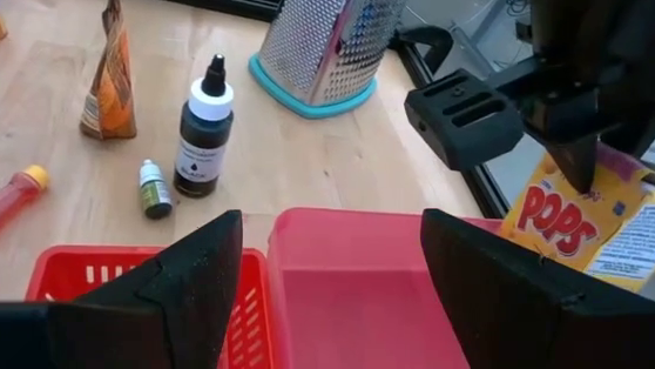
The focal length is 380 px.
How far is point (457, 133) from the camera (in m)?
0.161
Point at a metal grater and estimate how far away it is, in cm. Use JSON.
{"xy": [340, 27], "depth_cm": 35.1}
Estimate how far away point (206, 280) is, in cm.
7.5
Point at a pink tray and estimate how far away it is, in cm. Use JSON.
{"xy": [363, 287], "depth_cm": 28.9}
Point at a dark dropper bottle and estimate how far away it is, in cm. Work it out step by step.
Location: (202, 133)
Edges: (179, 120), (230, 130)
Span in pixels = sqrt((230 - 179)**2 + (130 - 120)**2) = 52 px
True span ~ 3.4 cm
Depth = focal length * true span / span in pixels = 380 * 3.4 / 52 = 24.8 cm
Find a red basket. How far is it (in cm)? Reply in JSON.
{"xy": [93, 275], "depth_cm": 19.9}
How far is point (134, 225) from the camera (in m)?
0.267
